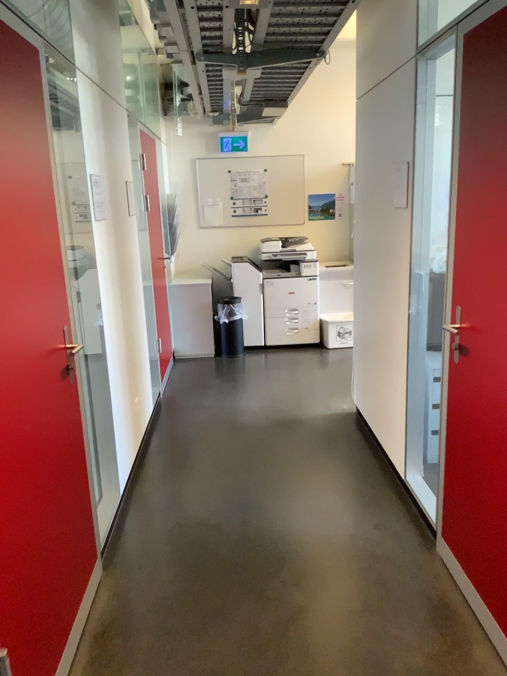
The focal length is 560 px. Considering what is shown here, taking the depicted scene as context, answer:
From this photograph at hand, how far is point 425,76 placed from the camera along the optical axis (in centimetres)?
253

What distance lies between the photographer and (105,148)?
285 centimetres

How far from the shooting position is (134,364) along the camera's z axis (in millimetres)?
3486

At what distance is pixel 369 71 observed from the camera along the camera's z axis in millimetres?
3100

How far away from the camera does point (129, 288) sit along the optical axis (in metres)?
3.39

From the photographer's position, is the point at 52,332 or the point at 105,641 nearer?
the point at 52,332

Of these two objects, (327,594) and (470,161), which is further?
(327,594)

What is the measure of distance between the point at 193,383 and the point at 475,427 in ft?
10.4

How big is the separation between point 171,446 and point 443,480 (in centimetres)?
192

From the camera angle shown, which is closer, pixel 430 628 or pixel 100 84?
pixel 430 628

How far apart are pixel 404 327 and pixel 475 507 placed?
1091 millimetres

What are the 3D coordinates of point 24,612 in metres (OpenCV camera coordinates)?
(-0.64, 0.79, 1.57)

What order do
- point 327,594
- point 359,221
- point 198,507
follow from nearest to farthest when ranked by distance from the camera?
1. point 327,594
2. point 198,507
3. point 359,221

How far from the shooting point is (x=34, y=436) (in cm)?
170

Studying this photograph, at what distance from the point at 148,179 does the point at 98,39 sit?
1.62 metres

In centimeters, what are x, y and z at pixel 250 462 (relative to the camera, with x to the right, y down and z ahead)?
(-1, 80, 342)

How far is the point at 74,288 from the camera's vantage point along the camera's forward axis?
2.25 meters

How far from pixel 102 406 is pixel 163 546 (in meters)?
0.71

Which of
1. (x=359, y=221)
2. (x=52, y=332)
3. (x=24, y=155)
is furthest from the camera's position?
(x=359, y=221)

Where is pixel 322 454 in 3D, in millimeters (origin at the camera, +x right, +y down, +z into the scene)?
(435, 771, 3490)

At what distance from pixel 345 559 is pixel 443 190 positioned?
169 cm

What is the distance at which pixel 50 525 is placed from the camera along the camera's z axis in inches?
71.6

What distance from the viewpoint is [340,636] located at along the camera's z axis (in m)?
2.04
